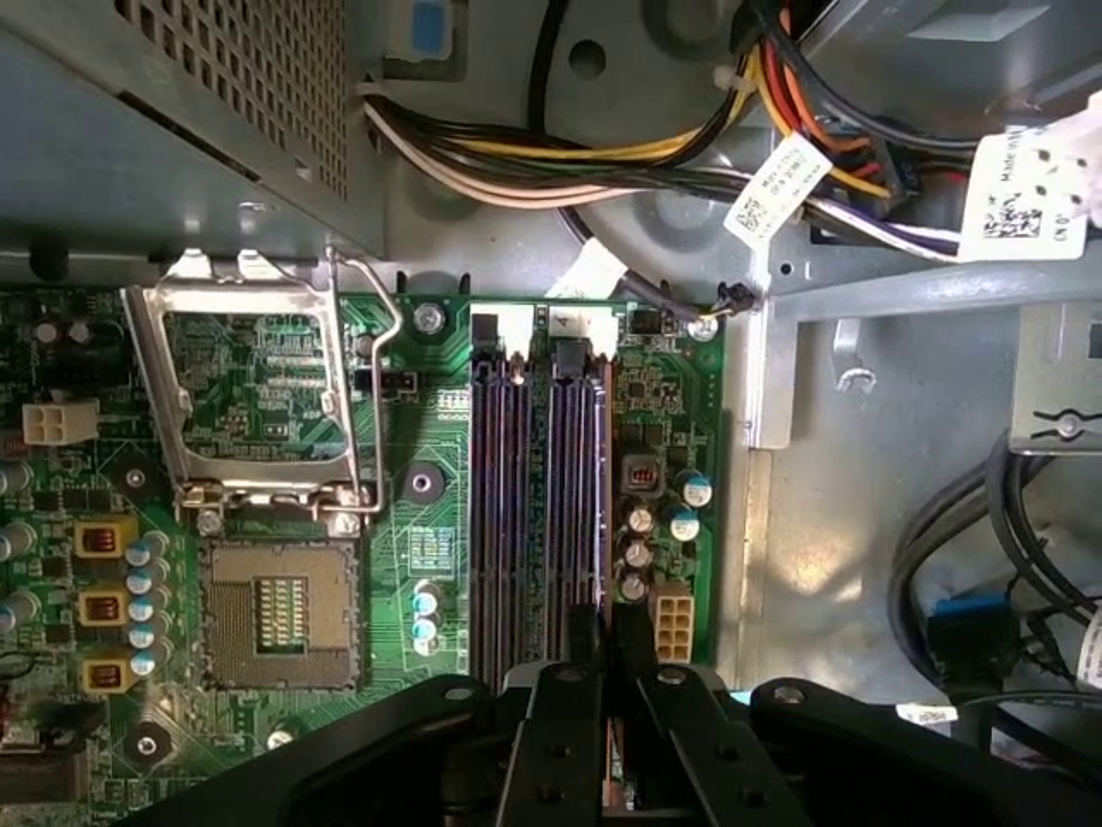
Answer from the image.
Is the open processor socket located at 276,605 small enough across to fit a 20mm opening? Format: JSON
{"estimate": false}

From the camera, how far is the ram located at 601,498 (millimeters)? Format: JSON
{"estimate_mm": 175}

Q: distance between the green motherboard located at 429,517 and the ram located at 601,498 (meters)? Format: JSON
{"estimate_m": 0.047}

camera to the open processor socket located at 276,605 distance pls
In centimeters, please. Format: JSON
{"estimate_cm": 18.3}

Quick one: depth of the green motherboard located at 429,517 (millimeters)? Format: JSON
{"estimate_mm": 183}

